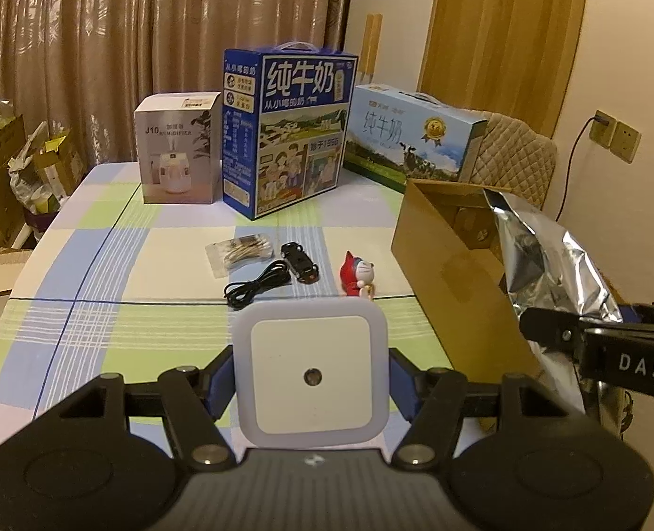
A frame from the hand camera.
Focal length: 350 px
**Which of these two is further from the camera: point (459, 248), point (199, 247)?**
point (199, 247)

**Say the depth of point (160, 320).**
39.2 cm

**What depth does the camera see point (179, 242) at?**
51.3 cm

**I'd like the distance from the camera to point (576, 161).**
81.2 cm

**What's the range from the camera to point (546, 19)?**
64.2 cm

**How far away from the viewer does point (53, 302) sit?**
37.2 cm

